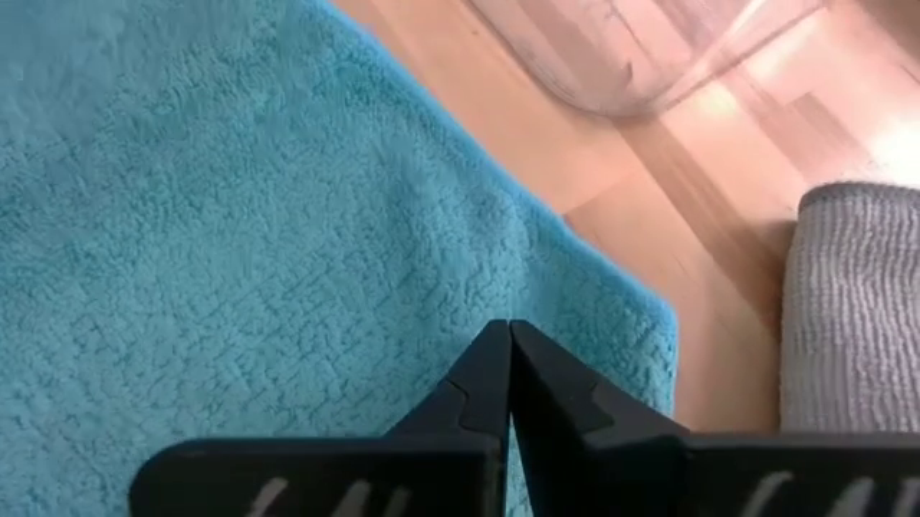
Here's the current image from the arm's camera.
Input: Where is the grey towel near x=848, y=300 left-right relative to the gripper fingers, and how far? Round it.
Output: right 0.09m
Input: How far forward along the tool axis does the grey towel near x=848, y=300 sit relative to the gripper's fingertips? Round it.
Output: 0.01m
